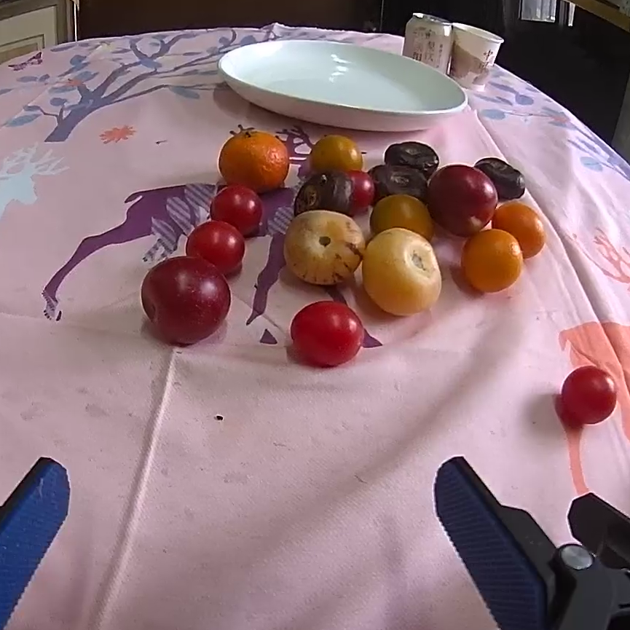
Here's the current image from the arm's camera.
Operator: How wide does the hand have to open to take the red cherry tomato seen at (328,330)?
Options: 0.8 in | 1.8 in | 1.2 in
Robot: 1.2 in
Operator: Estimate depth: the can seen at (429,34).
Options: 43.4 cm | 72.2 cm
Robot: 43.4 cm
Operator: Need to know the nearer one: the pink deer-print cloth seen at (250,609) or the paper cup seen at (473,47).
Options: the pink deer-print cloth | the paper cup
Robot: the pink deer-print cloth
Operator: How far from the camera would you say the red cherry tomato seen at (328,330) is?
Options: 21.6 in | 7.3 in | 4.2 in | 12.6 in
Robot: 7.3 in
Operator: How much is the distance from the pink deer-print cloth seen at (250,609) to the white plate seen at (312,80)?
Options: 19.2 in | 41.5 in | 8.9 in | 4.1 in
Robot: 19.2 in
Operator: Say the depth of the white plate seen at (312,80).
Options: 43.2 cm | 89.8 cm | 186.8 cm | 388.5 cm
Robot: 43.2 cm
